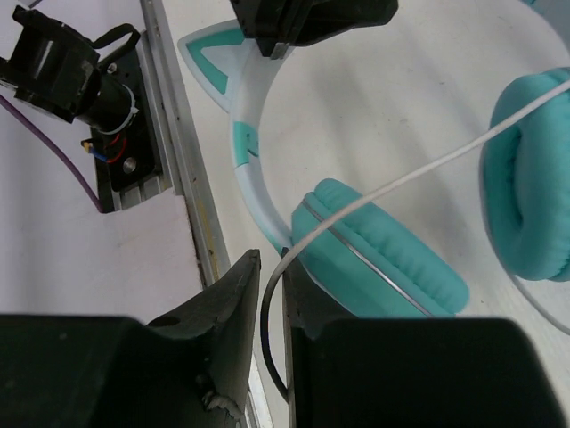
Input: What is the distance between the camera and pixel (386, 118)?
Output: I'd estimate 12.5 in.
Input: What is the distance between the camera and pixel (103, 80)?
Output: I'd estimate 14.9 in.
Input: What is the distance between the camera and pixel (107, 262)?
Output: I'd estimate 16.1 in.
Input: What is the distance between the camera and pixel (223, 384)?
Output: I'd estimate 2.5 in.
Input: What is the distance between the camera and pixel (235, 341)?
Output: I'd estimate 3.0 in.
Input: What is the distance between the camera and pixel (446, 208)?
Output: I'd estimate 11.2 in.
